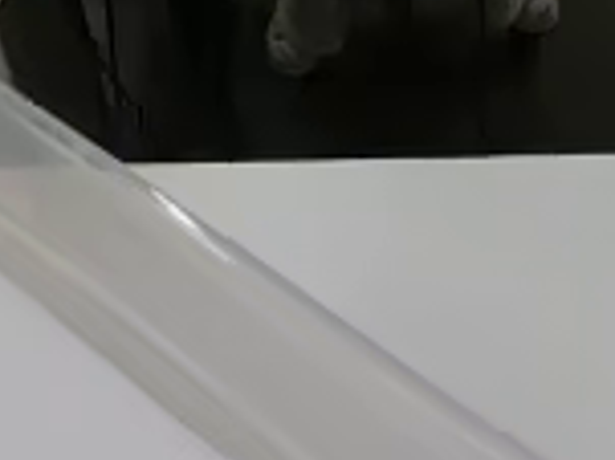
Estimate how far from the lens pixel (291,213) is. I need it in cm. 68.2 cm.
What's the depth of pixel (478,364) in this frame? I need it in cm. 59.4 cm.
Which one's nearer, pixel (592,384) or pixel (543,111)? Pixel (592,384).
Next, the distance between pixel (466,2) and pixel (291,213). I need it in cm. 145.1 cm.
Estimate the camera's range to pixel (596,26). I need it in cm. 202.5 cm.
